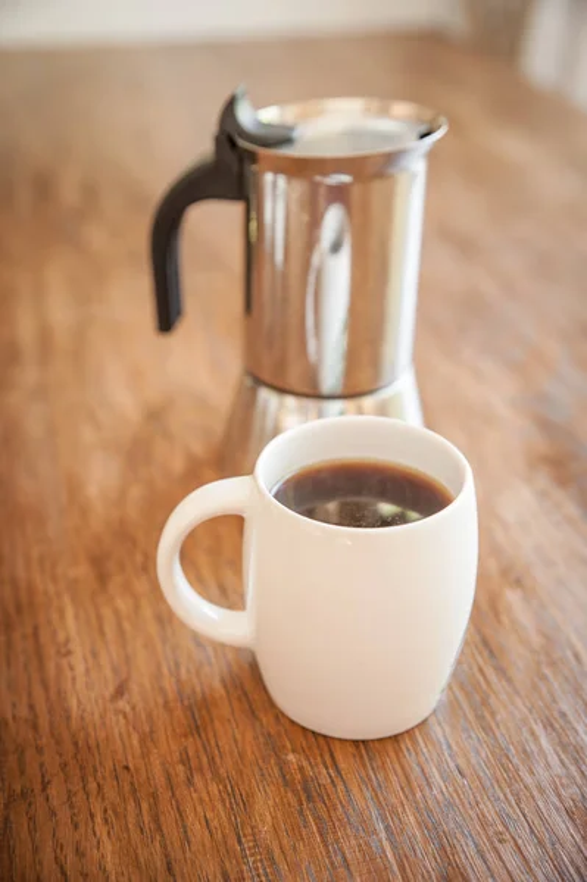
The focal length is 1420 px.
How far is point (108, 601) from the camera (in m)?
0.610
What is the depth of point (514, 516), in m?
0.659
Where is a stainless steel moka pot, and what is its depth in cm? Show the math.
Location: (314, 257)
Edges: (305, 419), (325, 99)
Apparent span = √((325 - 305)² + (419 - 99)²) = 321 px
Real span ≈ 14.2 cm
Distance = focal length × real span / apparent span = 1420 × 14.2 / 321 = 62.8 cm
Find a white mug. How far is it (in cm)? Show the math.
Location: (340, 581)
Edges: (281, 437), (402, 731)
Apparent span = √((402 - 281)² + (731 - 437)²) = 318 px
Real span ≈ 11.5 cm
Distance = focal length × real span / apparent span = 1420 × 11.5 / 318 = 51.4 cm
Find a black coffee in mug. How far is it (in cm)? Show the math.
Location: (362, 493)
Edges: (272, 490), (453, 497)
Apparent span = √((453 - 272)² + (497 - 490)²) = 181 px
Real span ≈ 7.0 cm
Distance = focal length × real span / apparent span = 1420 × 7.0 / 181 = 54.9 cm
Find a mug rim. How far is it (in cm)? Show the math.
Location: (377, 421)
Edges: (253, 471), (471, 477)
Apparent span = √((471 - 253)² + (477 - 471)²) = 218 px
Real span ≈ 8.3 cm
Distance = focal length × real span / apparent span = 1420 × 8.3 / 218 = 54.1 cm
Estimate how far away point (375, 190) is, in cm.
60.0
